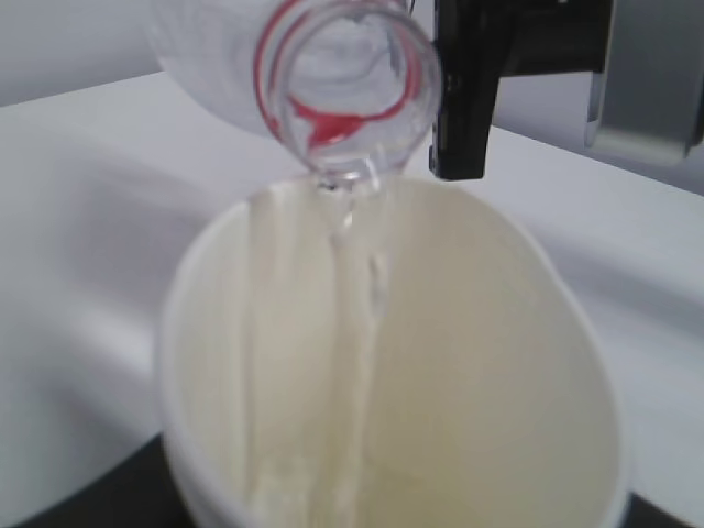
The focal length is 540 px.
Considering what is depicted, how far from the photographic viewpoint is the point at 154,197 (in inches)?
13.39

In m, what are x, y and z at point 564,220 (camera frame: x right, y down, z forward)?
(0.173, -0.021, 0.442)

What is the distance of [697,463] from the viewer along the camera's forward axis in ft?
0.800

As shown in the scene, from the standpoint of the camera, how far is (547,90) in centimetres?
60.2

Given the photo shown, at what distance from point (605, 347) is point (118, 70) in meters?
0.460

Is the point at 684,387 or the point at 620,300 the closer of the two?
the point at 684,387

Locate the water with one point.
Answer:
[352,263]

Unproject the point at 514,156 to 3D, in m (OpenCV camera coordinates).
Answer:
(0.164, -0.090, 0.549)

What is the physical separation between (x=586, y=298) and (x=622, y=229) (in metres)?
0.137

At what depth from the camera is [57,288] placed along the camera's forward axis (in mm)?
256

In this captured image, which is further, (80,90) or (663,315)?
(80,90)

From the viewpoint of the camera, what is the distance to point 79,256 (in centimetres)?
27.9

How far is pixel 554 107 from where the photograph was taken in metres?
0.606

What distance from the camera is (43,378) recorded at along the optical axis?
21.4 cm

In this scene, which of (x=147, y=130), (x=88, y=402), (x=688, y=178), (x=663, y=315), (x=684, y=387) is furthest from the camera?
(x=688, y=178)

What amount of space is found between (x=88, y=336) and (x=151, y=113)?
0.845 feet

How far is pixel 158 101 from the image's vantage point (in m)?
0.467

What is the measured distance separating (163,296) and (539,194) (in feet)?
1.123
